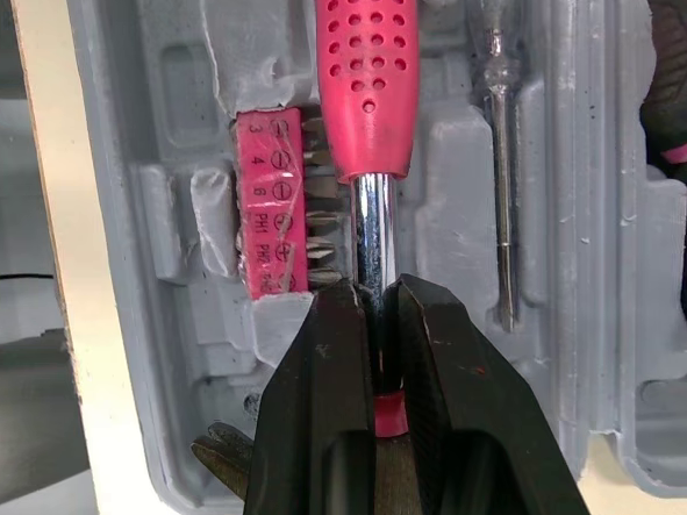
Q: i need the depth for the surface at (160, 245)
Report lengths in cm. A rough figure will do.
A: 12 centimeters.
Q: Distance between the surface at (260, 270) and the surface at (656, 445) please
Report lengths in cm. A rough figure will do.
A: 12 centimeters.
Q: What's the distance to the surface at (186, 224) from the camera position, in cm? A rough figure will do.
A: 12 centimeters.
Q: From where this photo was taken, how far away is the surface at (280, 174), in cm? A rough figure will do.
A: 12 centimeters.
